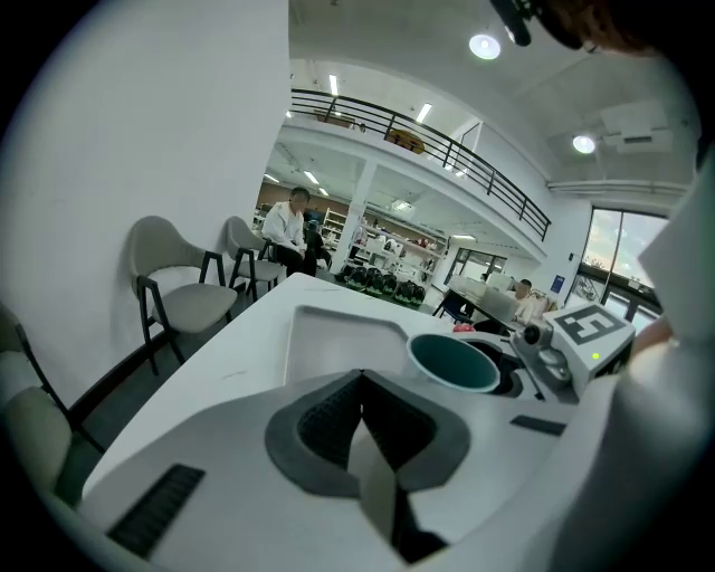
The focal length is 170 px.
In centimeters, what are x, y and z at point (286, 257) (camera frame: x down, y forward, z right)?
(-30.2, 160.1, -70.5)

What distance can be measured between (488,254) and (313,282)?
6268 millimetres

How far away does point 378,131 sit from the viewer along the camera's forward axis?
2.676m

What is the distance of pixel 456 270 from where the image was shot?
18.616 ft

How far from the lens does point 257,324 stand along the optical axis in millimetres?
279

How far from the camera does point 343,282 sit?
10.097ft

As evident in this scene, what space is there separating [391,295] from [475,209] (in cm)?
257.3

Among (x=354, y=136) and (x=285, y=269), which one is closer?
(x=285, y=269)

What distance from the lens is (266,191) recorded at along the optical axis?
16.677 feet

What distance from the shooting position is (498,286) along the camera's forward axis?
3.972 meters

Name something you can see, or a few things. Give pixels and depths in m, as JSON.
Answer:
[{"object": "cup", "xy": [455, 362], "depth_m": 0.147}, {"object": "tray", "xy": [335, 335], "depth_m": 0.314}]

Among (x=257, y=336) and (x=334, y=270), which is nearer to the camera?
(x=257, y=336)

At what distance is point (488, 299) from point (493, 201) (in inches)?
110.32

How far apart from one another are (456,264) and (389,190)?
361.9cm

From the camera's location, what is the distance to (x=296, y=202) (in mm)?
1580

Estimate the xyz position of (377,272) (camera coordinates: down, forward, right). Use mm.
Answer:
(-288, 3081, 369)

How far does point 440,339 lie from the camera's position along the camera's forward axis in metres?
0.155

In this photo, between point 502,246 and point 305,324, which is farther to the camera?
point 502,246
